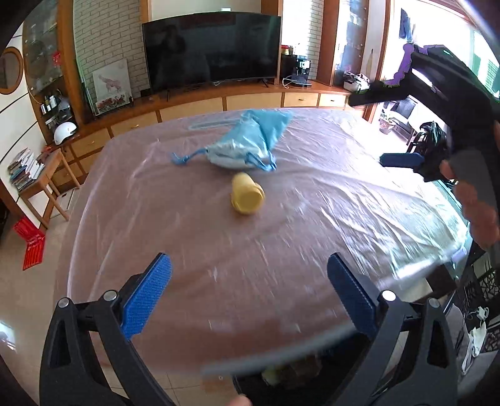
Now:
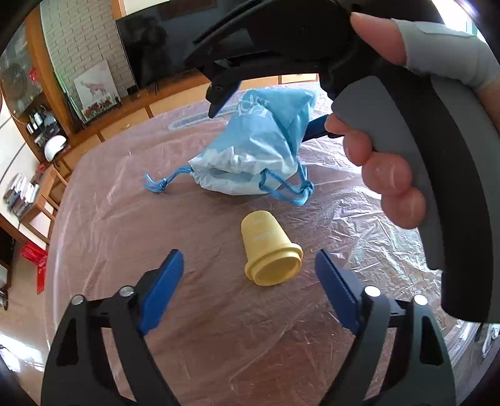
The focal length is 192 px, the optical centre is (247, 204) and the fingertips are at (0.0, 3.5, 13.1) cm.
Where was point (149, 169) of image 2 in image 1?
[174, 151]
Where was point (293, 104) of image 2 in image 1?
[272, 120]
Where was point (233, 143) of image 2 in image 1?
[233, 138]
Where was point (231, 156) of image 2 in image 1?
[231, 144]
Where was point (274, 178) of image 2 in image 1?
[254, 158]
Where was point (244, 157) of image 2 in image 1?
[238, 145]
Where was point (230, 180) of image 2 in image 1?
[228, 157]
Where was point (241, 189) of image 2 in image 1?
[235, 163]
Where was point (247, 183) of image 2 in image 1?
[238, 159]
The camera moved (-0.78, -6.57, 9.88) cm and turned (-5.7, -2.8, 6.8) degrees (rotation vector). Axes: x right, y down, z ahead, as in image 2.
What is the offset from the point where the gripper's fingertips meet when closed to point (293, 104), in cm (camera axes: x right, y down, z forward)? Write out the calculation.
In image 1: (272, 120)
Lens distortion: too large to triangulate
Estimated depth ≈ 15.4 cm
Right of the camera ≈ 4.1 cm
Down from the camera ≈ -9.1 cm
From the fingertips = (right, down, depth) - fingertips = (4.1, -9.1, 15.4) - (0.0, 3.5, 13.1) = (4.1, -12.6, 2.3) cm
Between the fingers? no
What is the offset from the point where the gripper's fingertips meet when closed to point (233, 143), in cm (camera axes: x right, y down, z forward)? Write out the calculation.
In image 1: (233, 138)
Lens distortion: too large to triangulate
Estimated depth ≈ 14.2 cm
Right of the camera ≈ -1.1 cm
Down from the camera ≈ -4.7 cm
From the fingertips = (right, down, depth) - fingertips = (-1.1, -4.7, 14.2) - (0.0, 3.5, 13.1) = (-1.1, -8.2, 1.1) cm
Between the fingers? no
